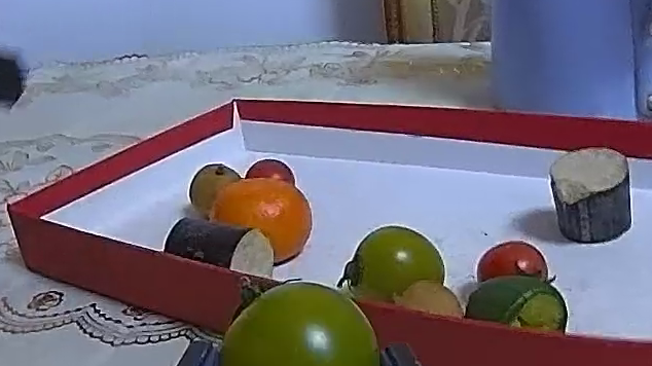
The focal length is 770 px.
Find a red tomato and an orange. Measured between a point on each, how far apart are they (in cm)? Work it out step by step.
Red tomato: at (526, 255), depth: about 27.6 cm
Orange: at (275, 209), depth: about 33.4 cm
Offset in the image plane: about 9.6 cm
Depth offset = 33.4 - 27.6 = 5.8 cm
Straight-line distance = sqrt(offset in the image plane^2 + depth offset^2) = sqrt(9.6^2 + 5.8^2) = 11.2 cm
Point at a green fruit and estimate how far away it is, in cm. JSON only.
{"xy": [303, 353], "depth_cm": 12.7}
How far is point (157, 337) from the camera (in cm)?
30.2
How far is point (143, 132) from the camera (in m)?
0.598
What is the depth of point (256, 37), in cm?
116.7
